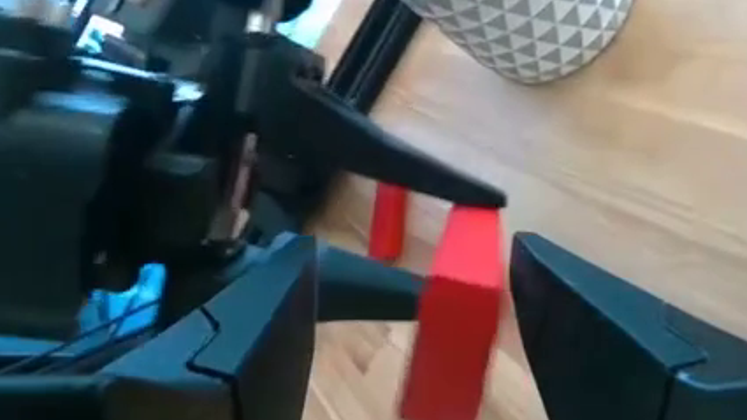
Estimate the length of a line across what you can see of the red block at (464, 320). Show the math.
True size: about 1.4 cm
Endpoints: (418, 312), (497, 327)
Size in pixels = sqrt((497 - 418)^2 + (327 - 312)^2) = 80 px
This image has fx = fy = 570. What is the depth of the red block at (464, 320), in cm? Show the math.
Depth = focal length * true size / size in pixels = 570 * 1.4 / 80 = 10.0 cm
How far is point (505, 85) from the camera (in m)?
0.46
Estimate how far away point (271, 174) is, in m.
0.57
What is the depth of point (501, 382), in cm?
36.0
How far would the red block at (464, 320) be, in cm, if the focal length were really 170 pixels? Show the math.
Depth = focal length * true size / size in pixels = 170 * 1.4 / 80 = 3.0 cm
